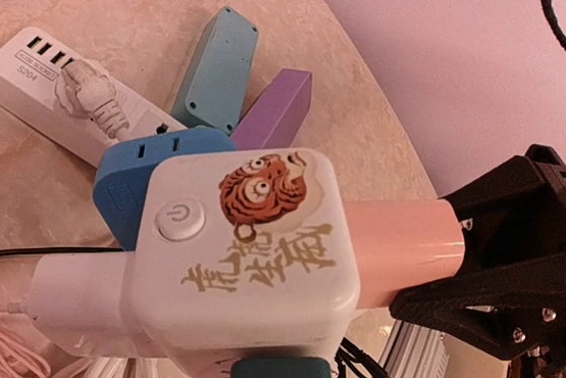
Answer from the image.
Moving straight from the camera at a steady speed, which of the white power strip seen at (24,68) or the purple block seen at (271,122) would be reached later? the purple block
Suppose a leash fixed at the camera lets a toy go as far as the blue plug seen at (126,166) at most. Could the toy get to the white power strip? no
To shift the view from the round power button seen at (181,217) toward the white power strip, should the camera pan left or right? left
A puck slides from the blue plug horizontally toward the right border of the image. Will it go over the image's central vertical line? yes
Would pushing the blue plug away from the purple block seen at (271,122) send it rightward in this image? no
